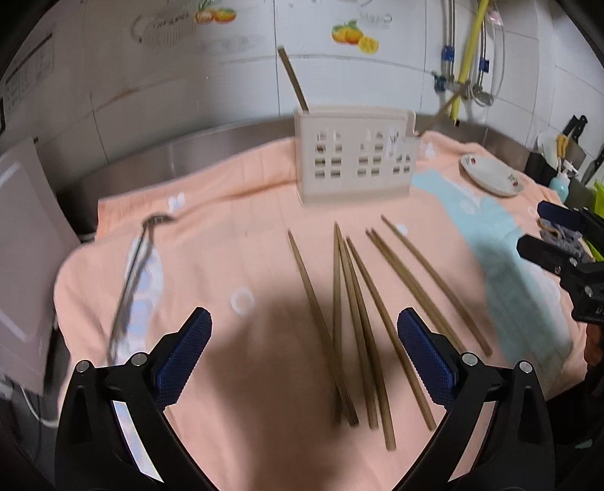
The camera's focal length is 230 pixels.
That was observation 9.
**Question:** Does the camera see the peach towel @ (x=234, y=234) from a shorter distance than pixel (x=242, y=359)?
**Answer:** No

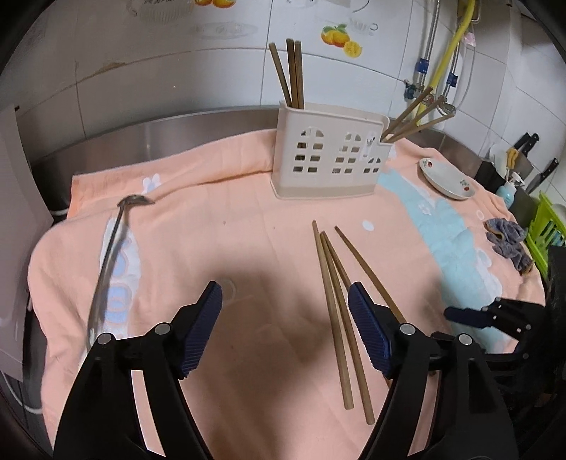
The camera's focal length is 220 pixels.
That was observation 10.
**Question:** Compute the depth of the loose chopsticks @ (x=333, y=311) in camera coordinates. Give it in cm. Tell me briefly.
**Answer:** 21.1 centimetres, roughly.

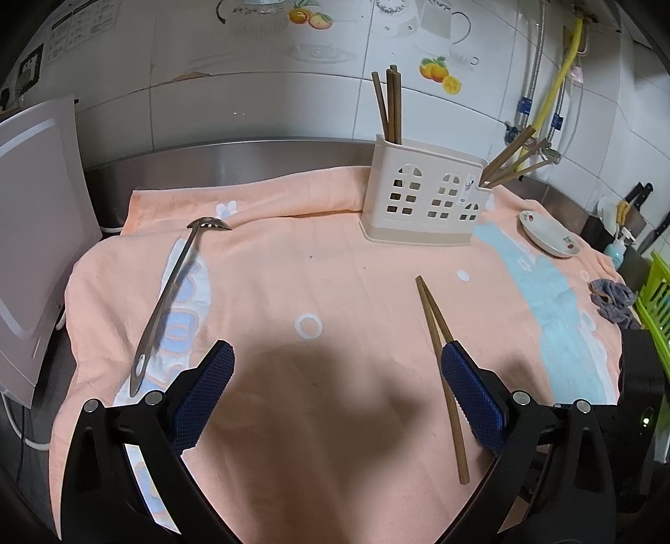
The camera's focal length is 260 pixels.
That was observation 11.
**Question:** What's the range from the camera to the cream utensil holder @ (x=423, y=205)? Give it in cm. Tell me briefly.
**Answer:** It's about 33.4 centimetres away.

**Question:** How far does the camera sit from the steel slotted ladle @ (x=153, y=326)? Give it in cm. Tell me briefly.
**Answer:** About 19.6 centimetres from the camera.

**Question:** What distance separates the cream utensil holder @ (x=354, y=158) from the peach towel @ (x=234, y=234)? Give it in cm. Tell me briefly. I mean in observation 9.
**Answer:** 19.2 centimetres or so.

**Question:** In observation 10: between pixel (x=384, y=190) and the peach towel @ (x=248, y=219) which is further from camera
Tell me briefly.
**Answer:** It would be pixel (x=384, y=190).

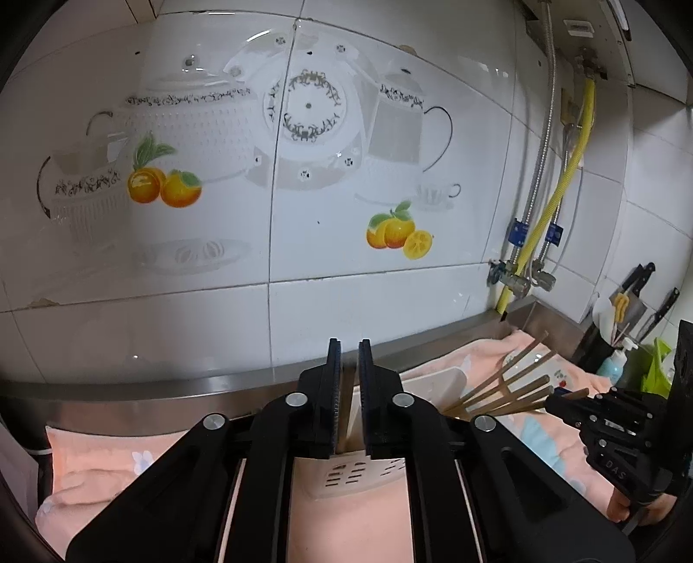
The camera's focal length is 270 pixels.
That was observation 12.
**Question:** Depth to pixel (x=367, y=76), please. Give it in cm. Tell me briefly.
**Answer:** Pixel (x=367, y=76) sits about 19.2 centimetres away.

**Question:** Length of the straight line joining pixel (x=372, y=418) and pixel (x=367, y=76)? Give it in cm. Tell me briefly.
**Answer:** It comes to 25.8 centimetres.

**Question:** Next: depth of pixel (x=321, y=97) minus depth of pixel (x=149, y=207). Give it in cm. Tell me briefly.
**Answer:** by 2.4 centimetres

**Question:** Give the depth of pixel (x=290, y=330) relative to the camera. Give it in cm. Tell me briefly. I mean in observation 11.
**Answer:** The depth is 23.1 centimetres.

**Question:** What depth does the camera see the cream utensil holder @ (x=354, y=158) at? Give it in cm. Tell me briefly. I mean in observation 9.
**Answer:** The cream utensil holder @ (x=354, y=158) sits about 29.9 centimetres away.

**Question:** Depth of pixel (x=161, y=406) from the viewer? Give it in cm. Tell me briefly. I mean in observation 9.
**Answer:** 5.2 centimetres or so.

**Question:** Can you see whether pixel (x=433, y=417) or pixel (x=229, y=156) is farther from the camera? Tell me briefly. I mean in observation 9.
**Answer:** Pixel (x=229, y=156) is more distant.

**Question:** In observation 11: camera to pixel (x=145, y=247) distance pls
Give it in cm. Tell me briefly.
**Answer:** Its depth is about 23.5 centimetres.

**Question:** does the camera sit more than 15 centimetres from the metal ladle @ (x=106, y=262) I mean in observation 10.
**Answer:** Yes

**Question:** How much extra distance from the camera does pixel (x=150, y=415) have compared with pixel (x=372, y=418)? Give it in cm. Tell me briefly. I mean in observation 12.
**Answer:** I'd say 13.4 centimetres.

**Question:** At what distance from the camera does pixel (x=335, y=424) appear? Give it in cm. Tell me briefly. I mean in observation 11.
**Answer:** Depth: 16.8 centimetres.

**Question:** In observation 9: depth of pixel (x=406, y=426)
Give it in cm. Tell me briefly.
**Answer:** I'd estimate 13.1 centimetres.

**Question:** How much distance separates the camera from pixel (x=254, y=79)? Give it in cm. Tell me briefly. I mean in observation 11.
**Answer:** Its depth is about 28.3 centimetres.

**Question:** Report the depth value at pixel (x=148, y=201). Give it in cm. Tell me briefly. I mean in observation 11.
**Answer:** 30.8 centimetres or so.

